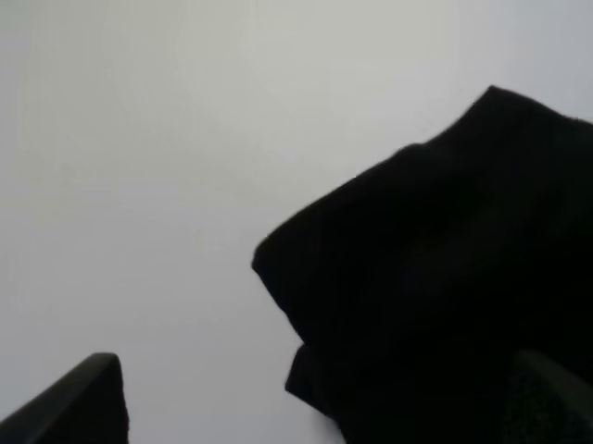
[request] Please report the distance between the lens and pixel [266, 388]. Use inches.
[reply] 10.5 in
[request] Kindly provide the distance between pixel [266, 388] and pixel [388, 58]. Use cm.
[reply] 17.4 cm
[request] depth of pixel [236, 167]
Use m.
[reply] 0.311 m
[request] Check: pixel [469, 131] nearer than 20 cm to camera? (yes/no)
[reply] no
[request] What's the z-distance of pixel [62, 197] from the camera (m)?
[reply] 0.369 m
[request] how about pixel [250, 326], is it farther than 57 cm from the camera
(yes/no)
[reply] no
